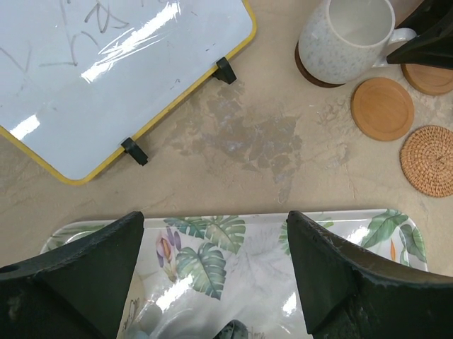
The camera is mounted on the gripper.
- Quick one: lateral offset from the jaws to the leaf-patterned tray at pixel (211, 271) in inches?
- 0.5 in to the left.
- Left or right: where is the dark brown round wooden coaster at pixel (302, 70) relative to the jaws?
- Right.
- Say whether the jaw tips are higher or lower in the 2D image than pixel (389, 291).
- Higher.
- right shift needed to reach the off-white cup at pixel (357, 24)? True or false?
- True.
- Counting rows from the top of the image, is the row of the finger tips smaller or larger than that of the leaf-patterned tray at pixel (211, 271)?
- Smaller.
